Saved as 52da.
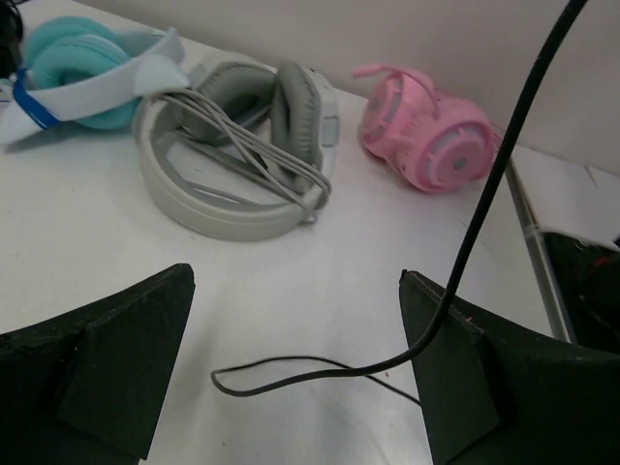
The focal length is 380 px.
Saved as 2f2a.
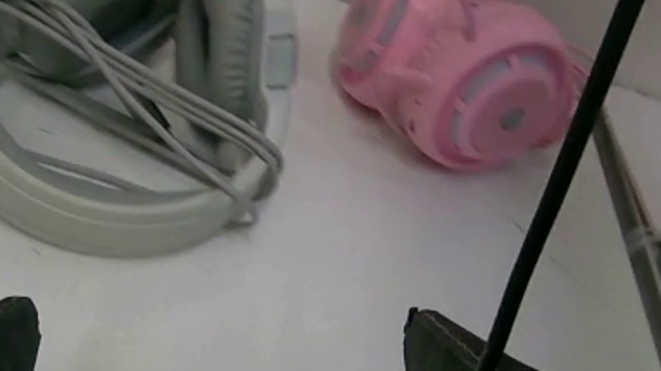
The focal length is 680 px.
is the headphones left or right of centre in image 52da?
right
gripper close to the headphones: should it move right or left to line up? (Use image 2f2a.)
right
